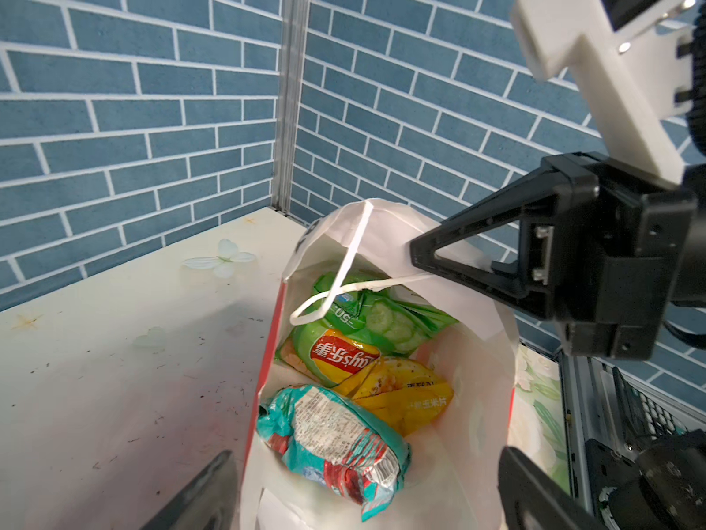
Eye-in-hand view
camera to the spot at (37, 448) distance pls
=> 27.7 cm.
Calculate the distance from the spot at (604, 56) to the spot at (504, 338).
=> 12.7 cm.
Distance, the spot at (346, 147) to the spot at (318, 471)?
=> 58.4 cm.
Checking: how far is the spot at (604, 56) from my camera right now?
=> 10.6 cm.
which of the spot at (504, 338) and the spot at (396, 361) does the camera see from farther away
=> The spot at (396, 361).
Depth reading at the spot at (318, 471)?
=> 20.5 cm.
How far does the spot at (346, 147) lie from the point of view of this shot?
=> 65.7 cm.
How far into the scene is the spot at (395, 343), counting from the camera?
=> 29.4 cm.
